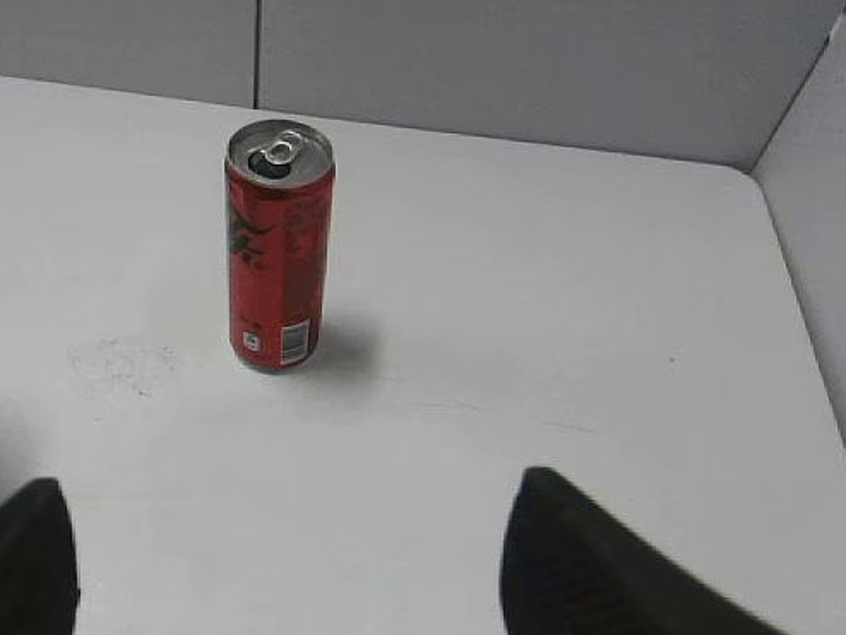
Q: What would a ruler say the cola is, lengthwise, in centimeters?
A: approximately 14.4 cm
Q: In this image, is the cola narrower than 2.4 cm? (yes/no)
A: no
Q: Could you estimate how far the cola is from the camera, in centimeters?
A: approximately 42.3 cm
